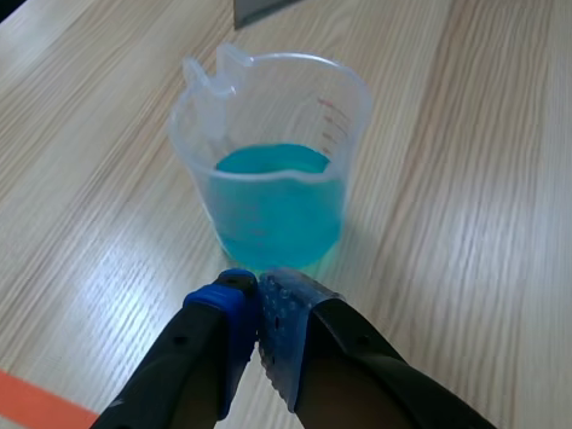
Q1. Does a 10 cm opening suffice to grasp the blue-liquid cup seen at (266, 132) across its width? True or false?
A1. true

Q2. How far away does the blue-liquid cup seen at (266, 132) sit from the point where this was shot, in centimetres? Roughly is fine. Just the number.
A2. 27

